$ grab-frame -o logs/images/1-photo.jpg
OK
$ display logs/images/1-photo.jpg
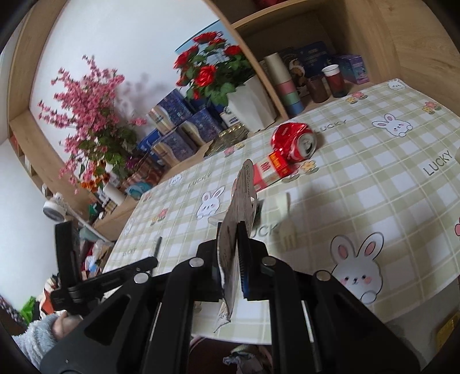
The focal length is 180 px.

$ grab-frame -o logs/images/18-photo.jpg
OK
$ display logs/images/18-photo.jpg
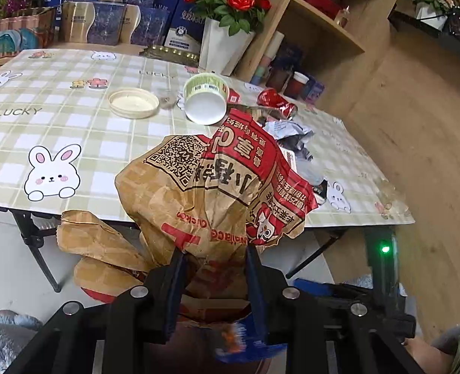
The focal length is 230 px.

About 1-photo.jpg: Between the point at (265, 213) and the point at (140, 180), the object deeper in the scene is the point at (140, 180).
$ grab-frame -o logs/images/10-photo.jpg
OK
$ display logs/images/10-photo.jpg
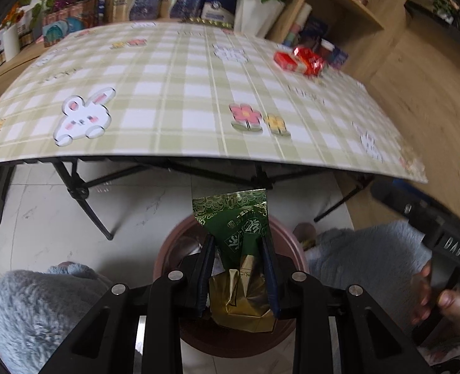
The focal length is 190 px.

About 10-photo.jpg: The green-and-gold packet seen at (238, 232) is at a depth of 117 millimeters.
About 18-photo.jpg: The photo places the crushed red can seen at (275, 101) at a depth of 571 millimeters.
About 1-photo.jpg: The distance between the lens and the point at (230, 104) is 565 millimeters.
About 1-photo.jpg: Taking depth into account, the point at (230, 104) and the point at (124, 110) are 853 millimeters apart.
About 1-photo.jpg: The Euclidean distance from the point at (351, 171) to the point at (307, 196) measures 91 millimeters.
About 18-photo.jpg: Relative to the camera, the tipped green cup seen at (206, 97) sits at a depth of 357 millimeters.
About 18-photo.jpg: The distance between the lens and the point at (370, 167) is 678 millimeters.
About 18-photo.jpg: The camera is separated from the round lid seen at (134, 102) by 368 millimeters.
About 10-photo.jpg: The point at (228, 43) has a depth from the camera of 377 millimeters.
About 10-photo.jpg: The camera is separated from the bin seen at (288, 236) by 332 millimeters.
